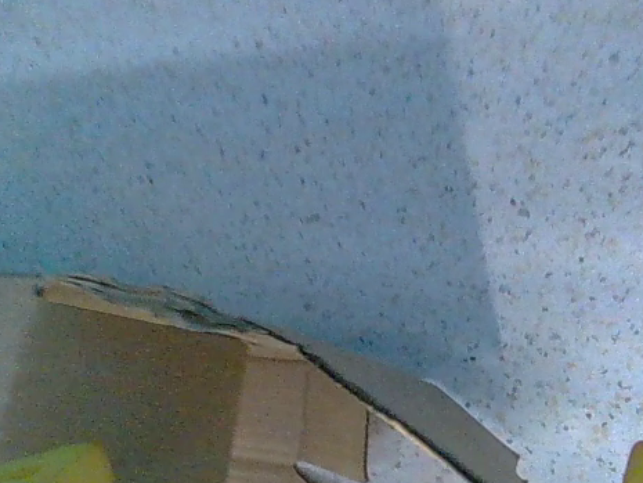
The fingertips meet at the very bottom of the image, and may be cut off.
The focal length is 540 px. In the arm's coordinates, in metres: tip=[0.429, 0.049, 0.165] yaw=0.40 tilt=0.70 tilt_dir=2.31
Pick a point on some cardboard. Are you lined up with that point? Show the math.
Cardboard: pixel (42, 372)
Spot straight below the gripper: (459, 412)
Offset right in the picture ~ -0.072 m
Offset up in the picture ~ 0.016 m
Picture right, in the arm's axes = (cos(yaw), sin(yaw)) = (cos(0.40), sin(0.40)) = (0.921, 0.389)
Picture up, in the arm's axes = (-sin(yaw), cos(yaw)) = (-0.389, 0.921)
Move = offset right * picture right + offset up * picture up = -0.072 * (0.921, 0.389) + 0.016 * (-0.389, 0.921) = (-0.073, -0.013) m
Target = tip + move = (0.429, 0.049) + (-0.073, -0.013) = (0.356, 0.036) m
Distance to move = sqrt((-0.073)**2 + (-0.013)**2) = 0.074 m
Lined up (within 0.02 m)? 0.074 >= 0.02, so no
